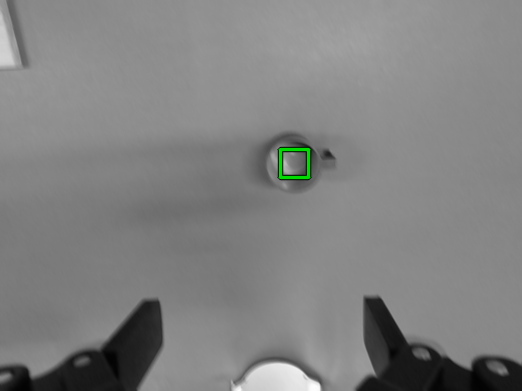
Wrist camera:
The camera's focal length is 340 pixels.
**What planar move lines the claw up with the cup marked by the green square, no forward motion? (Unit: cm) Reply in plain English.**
Getting the TCP in line with the cup marked by the green square takes 2.8 cm to the right and 3.8 cm up.

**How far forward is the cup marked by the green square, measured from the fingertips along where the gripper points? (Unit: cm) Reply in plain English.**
Moving straight along its axis, the tool tip reaches the level of the cup marked by the green square after 41.9 cm.

